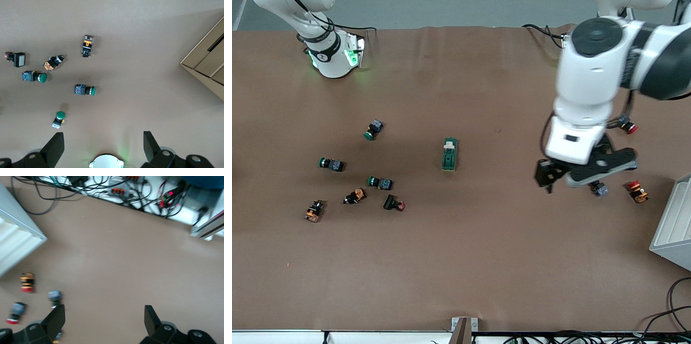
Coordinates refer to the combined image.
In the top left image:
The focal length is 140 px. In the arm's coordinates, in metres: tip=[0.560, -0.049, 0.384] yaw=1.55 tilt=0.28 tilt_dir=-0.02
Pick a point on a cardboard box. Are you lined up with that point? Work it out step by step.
Cardboard box: pixel (206, 63)
Spot straight below the gripper: (108, 61)
Offset right in the image ~ 0.303 m
Offset up in the image ~ 0.017 m
Image right, in the arm's axes = (cos(yaw), sin(yaw)) = (cos(1.55), sin(1.55)) = (0.021, 1.000)
Image up, in the arm's axes = (-sin(yaw), cos(yaw)) = (-1.000, 0.021)
Move = offset right * image right + offset up * image up = 0.303 * (0.021, 1.000) + 0.017 * (-1.000, 0.021) = (-0.011, 0.303) m
Goal = tip + move = (0.560, -0.049) + (-0.011, 0.303) = (0.549, 0.254) m
Length of the move = sqrt((-0.011)**2 + 0.303**2) = 0.303 m
Lined up (within 0.02 m)? 0.303 >= 0.02, so no
